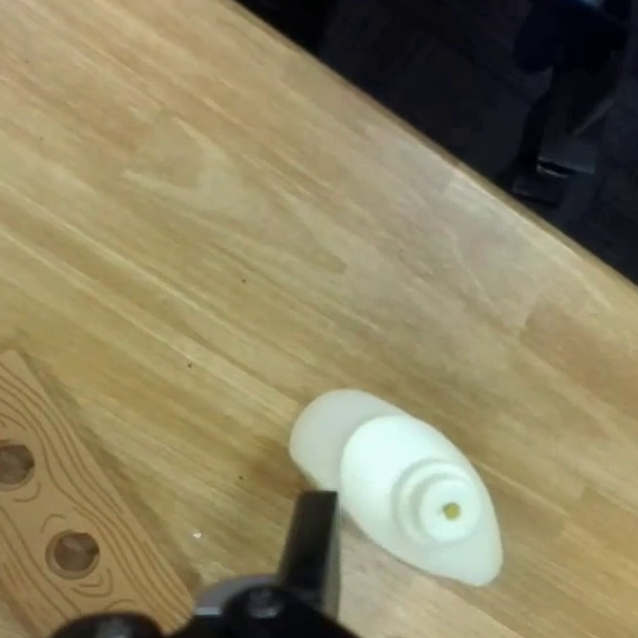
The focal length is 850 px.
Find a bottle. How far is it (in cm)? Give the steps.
Position in the image: (398, 462)
Edge pixels: (363, 534), (447, 438)
Size in the image = √((447 − 363)² + (534 − 438)²) = 128 px
Real size ≈ 2.9 cm
Distance = focal length × real size ÷ size in the image = 850 × 2.9 ÷ 128 = 19.3 cm
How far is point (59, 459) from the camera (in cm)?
23.8
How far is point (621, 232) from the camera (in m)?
1.079
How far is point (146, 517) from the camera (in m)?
0.251
